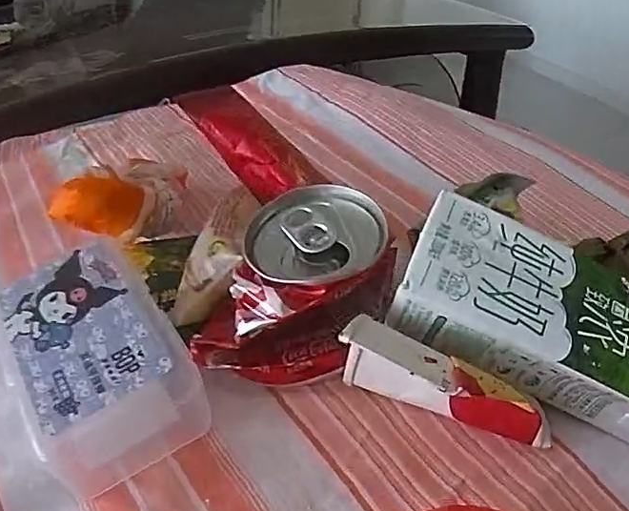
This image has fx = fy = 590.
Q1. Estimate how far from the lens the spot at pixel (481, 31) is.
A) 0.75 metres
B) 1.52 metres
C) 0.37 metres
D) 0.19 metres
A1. A) 0.75 metres

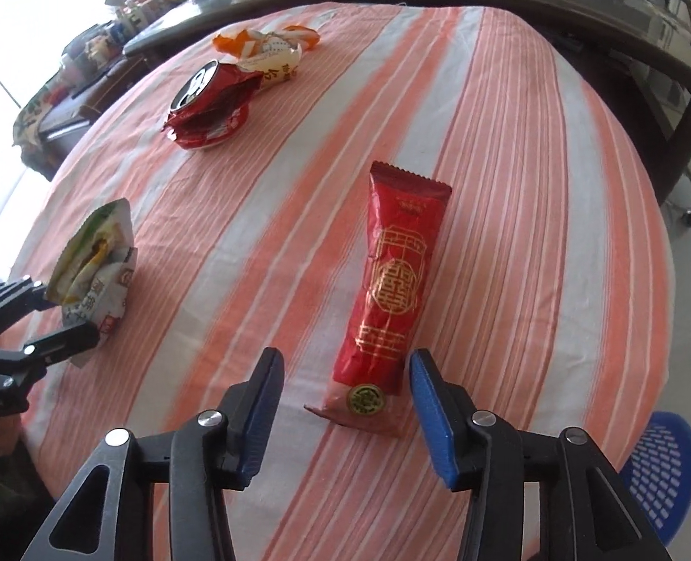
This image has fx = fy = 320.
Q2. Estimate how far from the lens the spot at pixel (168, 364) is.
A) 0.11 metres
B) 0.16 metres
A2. B) 0.16 metres

